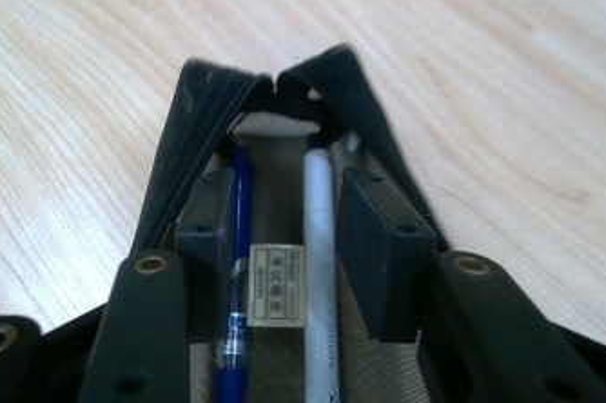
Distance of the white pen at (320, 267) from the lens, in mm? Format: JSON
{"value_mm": 153}
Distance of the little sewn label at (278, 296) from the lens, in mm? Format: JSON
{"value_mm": 154}
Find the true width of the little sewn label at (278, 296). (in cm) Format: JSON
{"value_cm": 2.2}
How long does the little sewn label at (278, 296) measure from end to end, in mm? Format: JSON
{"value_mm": 32}
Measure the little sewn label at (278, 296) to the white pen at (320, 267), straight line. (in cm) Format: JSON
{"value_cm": 2.0}
